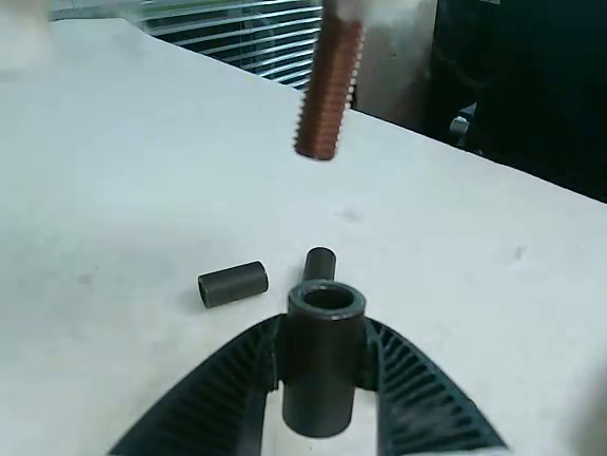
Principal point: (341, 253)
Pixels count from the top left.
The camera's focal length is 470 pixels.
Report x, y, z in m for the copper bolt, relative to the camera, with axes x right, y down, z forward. (0.000, -0.038, 0.085)
